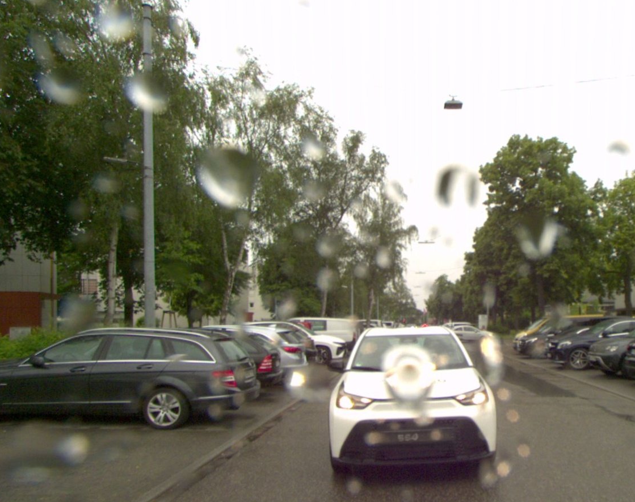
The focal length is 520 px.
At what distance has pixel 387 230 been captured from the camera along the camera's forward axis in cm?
4004

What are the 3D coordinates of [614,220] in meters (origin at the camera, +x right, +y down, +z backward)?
(19.79, -2.21, -31.75)

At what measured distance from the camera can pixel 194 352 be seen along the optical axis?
8114 millimetres

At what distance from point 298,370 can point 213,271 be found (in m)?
26.3

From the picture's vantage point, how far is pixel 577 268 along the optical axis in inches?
1142

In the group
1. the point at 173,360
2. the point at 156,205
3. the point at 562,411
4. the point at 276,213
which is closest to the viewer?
the point at 173,360

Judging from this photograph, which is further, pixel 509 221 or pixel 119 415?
pixel 509 221

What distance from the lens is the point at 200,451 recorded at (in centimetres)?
716

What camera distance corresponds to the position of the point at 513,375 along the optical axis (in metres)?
15.2

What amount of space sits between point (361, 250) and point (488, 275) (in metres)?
18.7

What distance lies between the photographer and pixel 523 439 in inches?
260

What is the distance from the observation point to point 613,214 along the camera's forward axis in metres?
31.6

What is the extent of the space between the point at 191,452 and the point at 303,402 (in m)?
4.43

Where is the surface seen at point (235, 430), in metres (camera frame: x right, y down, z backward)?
(-1.23, 2.87, -8.37)

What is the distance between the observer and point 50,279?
39036mm

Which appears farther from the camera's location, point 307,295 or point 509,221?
point 307,295

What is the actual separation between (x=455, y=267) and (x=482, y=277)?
1662cm

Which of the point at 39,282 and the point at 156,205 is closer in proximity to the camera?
the point at 156,205

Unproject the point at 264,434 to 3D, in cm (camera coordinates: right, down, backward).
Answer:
(-78, 288, -812)

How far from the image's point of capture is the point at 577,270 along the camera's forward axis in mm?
29025

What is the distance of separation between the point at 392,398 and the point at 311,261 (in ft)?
98.7

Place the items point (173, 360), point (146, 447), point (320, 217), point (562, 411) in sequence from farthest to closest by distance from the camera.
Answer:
point (320, 217)
point (562, 411)
point (173, 360)
point (146, 447)

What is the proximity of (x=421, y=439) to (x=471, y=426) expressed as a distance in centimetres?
50
